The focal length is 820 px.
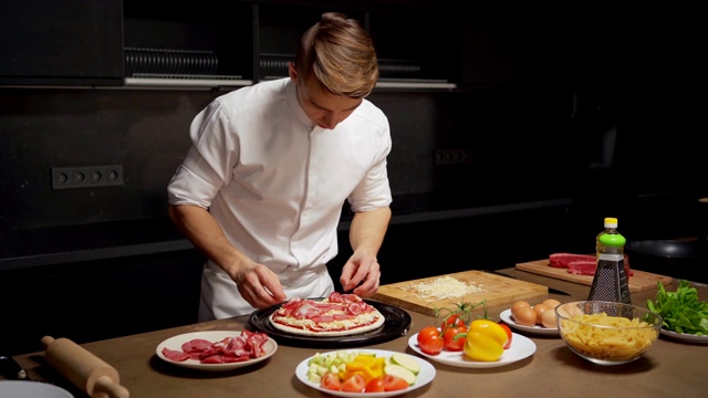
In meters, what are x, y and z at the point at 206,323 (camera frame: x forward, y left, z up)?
(1.91, 0.34, -0.29)

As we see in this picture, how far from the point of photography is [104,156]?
3.62 metres

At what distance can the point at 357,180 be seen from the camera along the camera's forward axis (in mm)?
2328

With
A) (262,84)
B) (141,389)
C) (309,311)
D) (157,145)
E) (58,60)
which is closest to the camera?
(141,389)

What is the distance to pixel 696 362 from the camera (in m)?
1.65

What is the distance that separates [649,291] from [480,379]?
37.0 inches

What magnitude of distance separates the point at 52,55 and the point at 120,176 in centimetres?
70

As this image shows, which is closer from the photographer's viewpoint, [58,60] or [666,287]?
[666,287]

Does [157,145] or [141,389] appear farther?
[157,145]

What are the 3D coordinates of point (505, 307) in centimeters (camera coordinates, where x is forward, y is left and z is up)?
(207, -38, -28)

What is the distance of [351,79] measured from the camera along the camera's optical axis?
6.01 ft

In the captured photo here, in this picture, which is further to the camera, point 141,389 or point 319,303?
point 319,303

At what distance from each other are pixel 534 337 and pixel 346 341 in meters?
0.43

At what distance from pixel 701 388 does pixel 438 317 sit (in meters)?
0.62

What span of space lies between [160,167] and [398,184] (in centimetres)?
139

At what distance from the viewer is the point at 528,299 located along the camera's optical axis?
2.14 metres

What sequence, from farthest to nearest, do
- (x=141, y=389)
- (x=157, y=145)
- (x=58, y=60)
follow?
(x=157, y=145) → (x=58, y=60) → (x=141, y=389)

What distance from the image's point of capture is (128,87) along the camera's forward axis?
335 centimetres

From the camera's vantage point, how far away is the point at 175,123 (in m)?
3.79

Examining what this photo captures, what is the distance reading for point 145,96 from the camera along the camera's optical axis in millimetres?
3688

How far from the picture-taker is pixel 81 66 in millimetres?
3176

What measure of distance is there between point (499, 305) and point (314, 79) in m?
0.74

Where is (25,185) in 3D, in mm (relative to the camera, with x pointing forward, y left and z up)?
(3445, 1379, 58)
